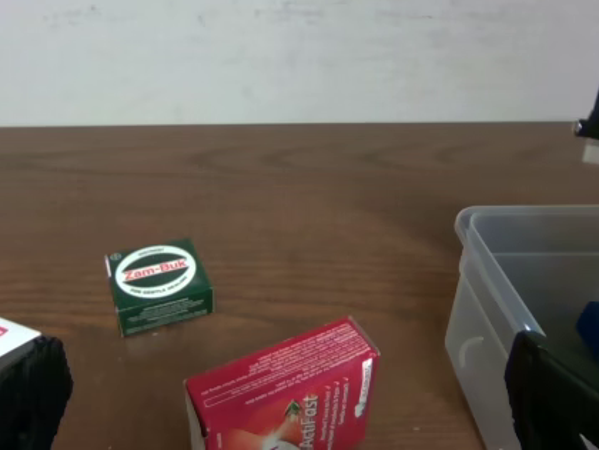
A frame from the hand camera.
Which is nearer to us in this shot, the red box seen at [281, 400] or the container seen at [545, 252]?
the red box
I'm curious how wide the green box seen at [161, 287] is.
6.2 cm
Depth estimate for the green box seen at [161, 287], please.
31.3 cm
